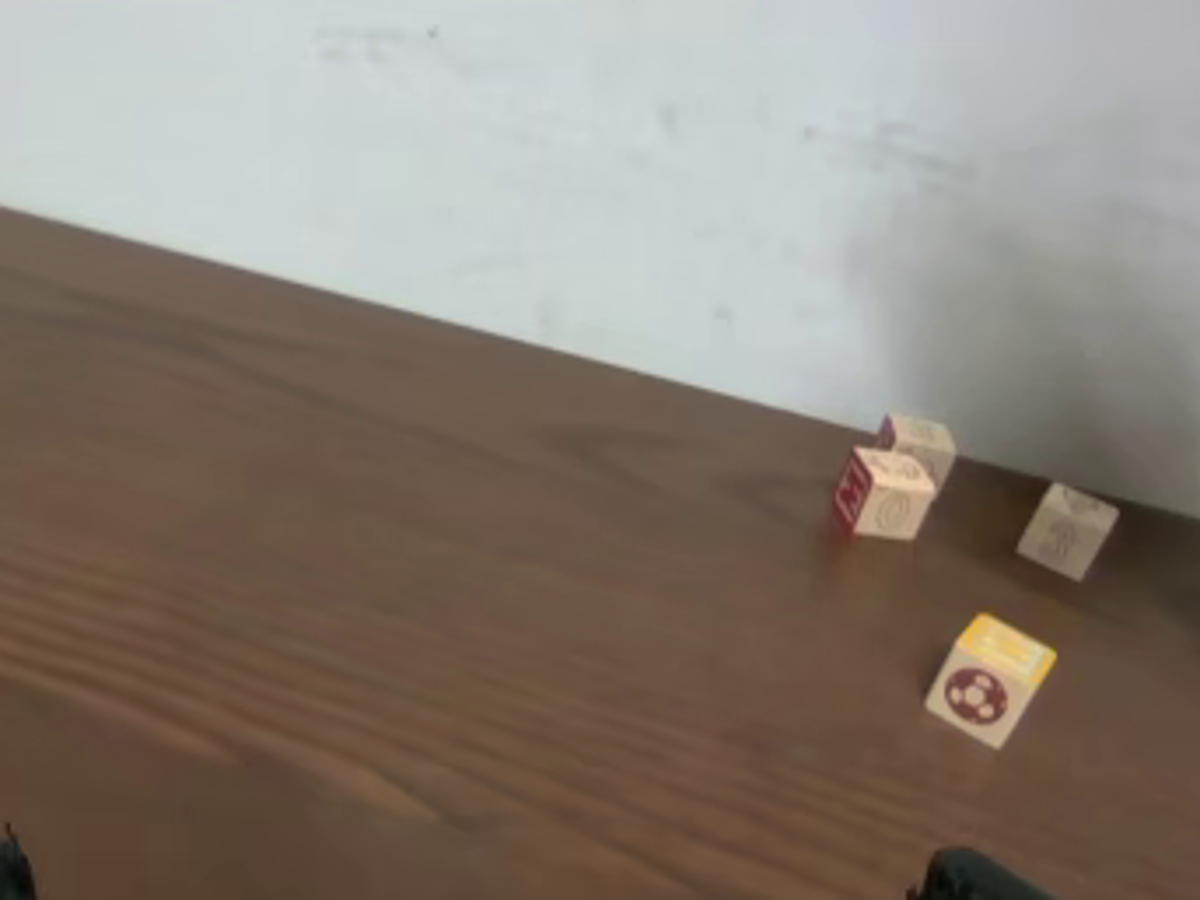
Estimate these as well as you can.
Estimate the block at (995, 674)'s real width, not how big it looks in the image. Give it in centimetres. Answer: 3.2 centimetres.
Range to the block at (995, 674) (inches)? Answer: 15.5 inches.
